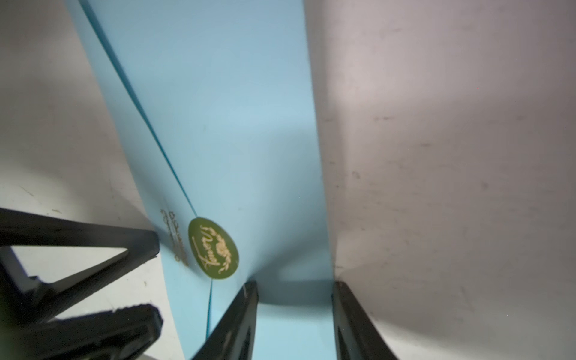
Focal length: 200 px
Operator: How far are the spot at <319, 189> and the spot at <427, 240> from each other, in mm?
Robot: roughly 45 millimetres
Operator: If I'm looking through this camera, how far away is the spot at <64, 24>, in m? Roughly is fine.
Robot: roughly 0.10 metres
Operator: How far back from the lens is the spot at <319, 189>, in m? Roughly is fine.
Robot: roughly 0.08 metres
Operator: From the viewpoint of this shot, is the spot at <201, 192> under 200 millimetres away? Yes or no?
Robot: yes
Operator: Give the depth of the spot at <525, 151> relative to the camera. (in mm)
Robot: roughly 61 millimetres
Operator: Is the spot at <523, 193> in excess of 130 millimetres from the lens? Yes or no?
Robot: no
